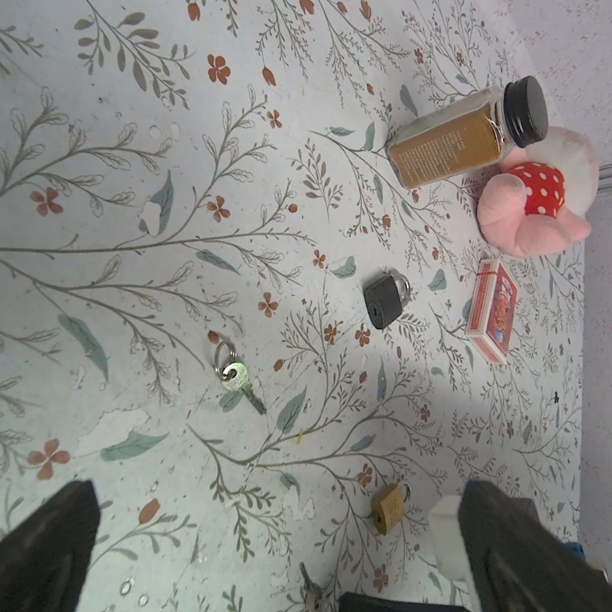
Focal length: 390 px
Query: Which way should the spice jar slide to reach the farther side edge of the photo, left or right?
(1) left
(2) right
Result: 1
Query: Of the key at column 236, row 373 and the spice jar, how many sit further right in the photo than the spice jar: none or one?
(1) none
(2) one
Result: 1
